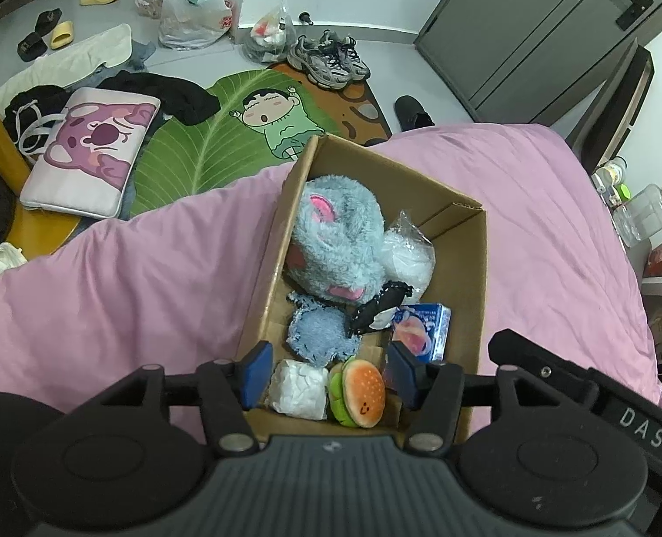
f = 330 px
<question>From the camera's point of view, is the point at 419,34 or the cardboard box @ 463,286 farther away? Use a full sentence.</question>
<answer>As for the cardboard box @ 463,286 and the point at 419,34, the farther away is the point at 419,34.</answer>
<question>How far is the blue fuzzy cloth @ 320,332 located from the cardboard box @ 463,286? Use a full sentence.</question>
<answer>Measured in 3D, the distance from the blue fuzzy cloth @ 320,332 to the cardboard box @ 463,286 is 12.1 cm.</answer>
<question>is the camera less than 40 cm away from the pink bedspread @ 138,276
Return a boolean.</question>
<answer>True</answer>
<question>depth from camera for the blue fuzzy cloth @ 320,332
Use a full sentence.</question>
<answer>The range from the camera to the blue fuzzy cloth @ 320,332 is 23.8 cm.</answer>
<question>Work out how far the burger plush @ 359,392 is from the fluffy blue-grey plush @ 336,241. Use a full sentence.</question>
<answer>A string stretched from the burger plush @ 359,392 to the fluffy blue-grey plush @ 336,241 would measure 10.9 cm.</answer>
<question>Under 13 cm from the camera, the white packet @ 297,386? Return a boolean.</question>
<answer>False</answer>
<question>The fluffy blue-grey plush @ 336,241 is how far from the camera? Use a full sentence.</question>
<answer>Along the camera's viewing axis, the fluffy blue-grey plush @ 336,241 is 22.5 cm out.</answer>
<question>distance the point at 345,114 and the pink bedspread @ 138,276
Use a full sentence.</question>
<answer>As the crow flies, the point at 345,114 to the pink bedspread @ 138,276 is 93.1 cm.</answer>
